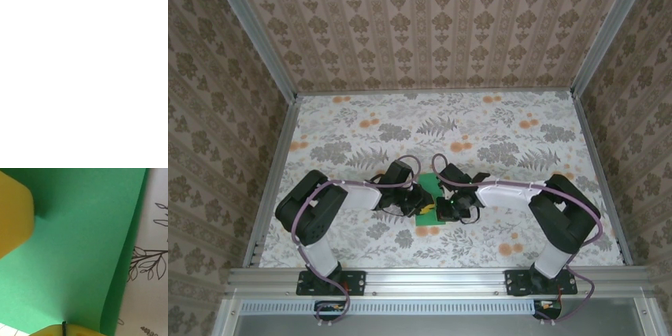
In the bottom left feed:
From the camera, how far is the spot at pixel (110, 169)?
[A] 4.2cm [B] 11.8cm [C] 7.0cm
C
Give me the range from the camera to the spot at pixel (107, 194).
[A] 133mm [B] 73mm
B
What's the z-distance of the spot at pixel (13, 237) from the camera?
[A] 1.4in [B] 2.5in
B
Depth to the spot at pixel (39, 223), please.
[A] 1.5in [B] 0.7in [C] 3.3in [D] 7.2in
C
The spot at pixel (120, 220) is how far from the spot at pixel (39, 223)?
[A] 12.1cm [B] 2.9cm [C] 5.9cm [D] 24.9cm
B
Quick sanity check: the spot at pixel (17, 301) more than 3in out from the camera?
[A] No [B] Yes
B
